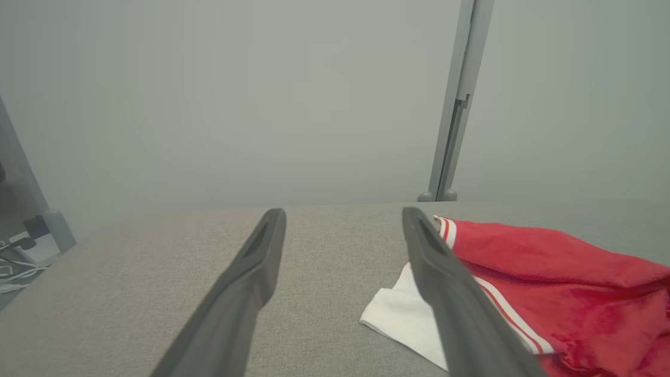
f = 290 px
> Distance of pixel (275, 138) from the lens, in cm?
70.0 centimeters.
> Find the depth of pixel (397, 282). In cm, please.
30.9 centimeters.
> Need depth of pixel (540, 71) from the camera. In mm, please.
681 millimeters.
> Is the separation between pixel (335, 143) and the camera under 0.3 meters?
No.
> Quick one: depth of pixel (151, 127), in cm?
66.0 centimeters.
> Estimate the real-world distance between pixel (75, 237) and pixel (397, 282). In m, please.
0.861 meters.
